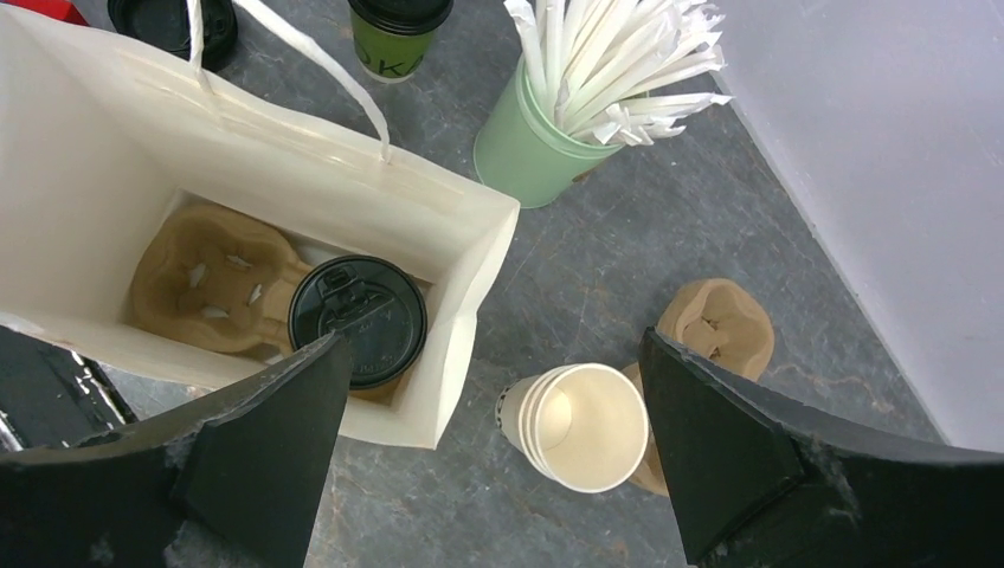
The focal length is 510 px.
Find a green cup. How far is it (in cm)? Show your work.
Pixel: (532, 160)
Edge pixels: (491, 112), (573, 182)
Size in the image = sqrt((573 - 491)^2 + (182 - 112)^2) = 108 px
Physical size ≈ 9.5 cm
Distance from the camera = focal length * physical size / size in the image = 510 * 9.5 / 108 = 44.9 cm
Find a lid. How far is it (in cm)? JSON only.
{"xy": [356, 298], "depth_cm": 33.2}
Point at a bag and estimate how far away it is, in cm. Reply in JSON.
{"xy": [137, 139], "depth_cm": 29.9}
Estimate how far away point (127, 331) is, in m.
0.340
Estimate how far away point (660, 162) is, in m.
0.591
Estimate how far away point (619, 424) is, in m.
0.395
